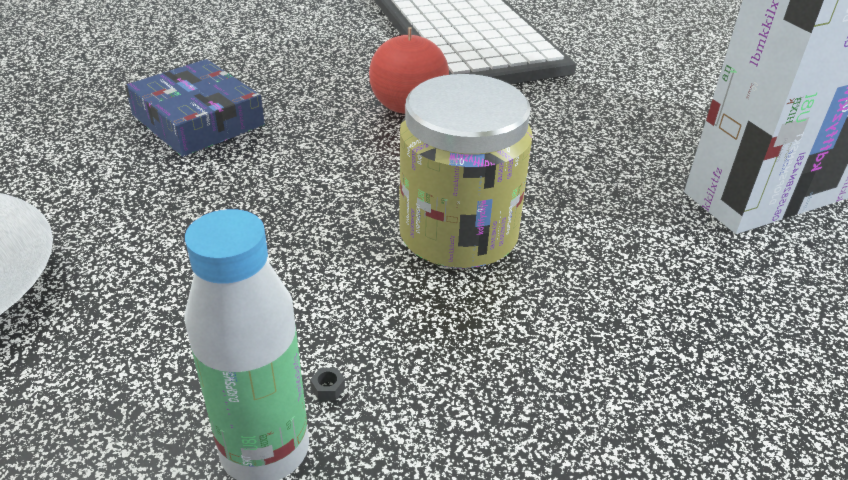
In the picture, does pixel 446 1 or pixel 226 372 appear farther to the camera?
pixel 446 1

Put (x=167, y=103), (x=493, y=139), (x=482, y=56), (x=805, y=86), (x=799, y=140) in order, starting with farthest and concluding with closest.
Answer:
(x=482, y=56)
(x=167, y=103)
(x=799, y=140)
(x=805, y=86)
(x=493, y=139)

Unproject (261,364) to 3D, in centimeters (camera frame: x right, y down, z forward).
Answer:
(-6.7, 5.1, 30.5)

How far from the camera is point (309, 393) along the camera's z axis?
399mm

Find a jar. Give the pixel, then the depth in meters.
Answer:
(463, 169), 0.425 meters

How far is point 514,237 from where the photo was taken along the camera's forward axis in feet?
1.582

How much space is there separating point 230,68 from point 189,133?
5.82 inches

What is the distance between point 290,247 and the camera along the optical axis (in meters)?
0.493

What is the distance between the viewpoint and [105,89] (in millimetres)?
653

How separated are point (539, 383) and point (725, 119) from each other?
231 mm

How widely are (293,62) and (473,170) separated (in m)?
0.343

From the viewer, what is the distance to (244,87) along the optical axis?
60.3cm

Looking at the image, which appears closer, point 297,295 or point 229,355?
point 229,355

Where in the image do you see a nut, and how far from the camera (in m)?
(330,390), 0.390 m

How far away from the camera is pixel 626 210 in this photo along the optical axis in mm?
535

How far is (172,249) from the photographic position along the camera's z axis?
1.601 feet

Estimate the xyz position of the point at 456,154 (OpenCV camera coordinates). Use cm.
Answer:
(1.9, -4.9, 42.5)

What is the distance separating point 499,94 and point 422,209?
0.084 meters

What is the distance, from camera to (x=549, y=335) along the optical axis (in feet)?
1.433
